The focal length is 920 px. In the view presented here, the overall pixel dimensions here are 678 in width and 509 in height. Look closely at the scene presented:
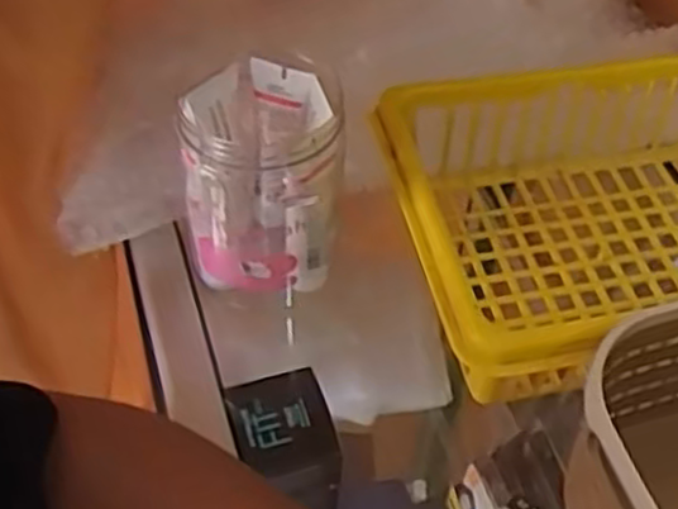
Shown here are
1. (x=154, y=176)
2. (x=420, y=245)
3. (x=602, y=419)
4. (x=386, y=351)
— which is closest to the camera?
(x=602, y=419)

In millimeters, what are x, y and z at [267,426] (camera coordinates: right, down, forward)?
(-46, 110, 593)

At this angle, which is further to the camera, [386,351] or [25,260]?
[386,351]

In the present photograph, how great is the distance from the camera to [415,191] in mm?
511

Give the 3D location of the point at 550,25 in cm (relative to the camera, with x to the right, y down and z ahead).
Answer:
(14.6, -15.7, 62.8)

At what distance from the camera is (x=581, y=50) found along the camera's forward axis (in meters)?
0.63

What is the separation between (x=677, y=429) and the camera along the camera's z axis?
1.602ft

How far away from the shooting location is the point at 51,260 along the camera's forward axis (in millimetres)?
633

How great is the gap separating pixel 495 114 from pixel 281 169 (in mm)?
191

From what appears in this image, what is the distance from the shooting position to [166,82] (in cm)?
57.5

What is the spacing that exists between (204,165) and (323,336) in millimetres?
316

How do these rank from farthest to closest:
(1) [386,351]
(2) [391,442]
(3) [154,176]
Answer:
(2) [391,442], (1) [386,351], (3) [154,176]

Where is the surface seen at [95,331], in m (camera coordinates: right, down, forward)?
(-0.189, 0.060, 0.720)

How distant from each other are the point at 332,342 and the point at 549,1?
0.32m

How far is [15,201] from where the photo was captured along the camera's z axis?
57.9 centimetres

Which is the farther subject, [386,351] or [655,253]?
[386,351]

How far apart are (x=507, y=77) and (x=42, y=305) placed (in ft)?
1.16

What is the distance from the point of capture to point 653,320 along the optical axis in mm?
423

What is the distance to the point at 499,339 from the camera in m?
0.43

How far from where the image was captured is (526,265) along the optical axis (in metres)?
0.57

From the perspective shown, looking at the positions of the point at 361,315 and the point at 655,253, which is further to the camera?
the point at 361,315

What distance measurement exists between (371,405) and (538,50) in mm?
315
